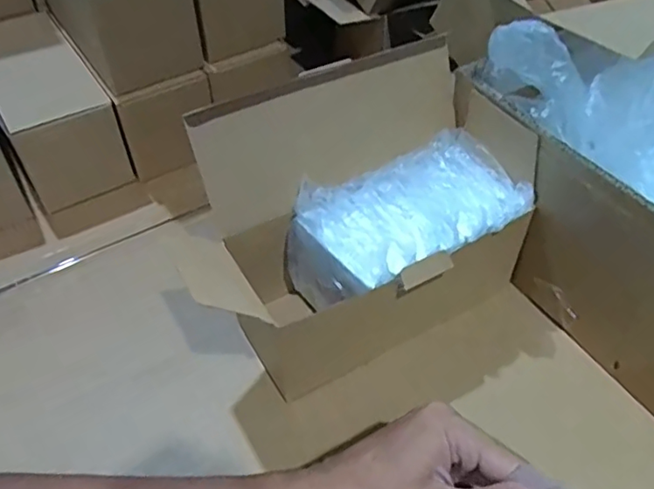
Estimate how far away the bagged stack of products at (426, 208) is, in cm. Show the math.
Opposite edges: (289, 278), (530, 183)
Real size ≈ 20.3 cm
Size in the image = √((530 - 289)² + (278 - 183)²) = 259 px
Focal length ≈ 580 px
Depth = focal length × real size / size in the image = 580 × 20.3 / 259 = 45.5 cm
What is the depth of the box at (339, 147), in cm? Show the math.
Opposite edges: (194, 298), (526, 128)
Real size ≈ 28.0 cm
Size in the image = √((526 - 194)² + (298 - 128)²) = 373 px
Depth = focal length × real size / size in the image = 580 × 28.0 / 373 = 43.5 cm
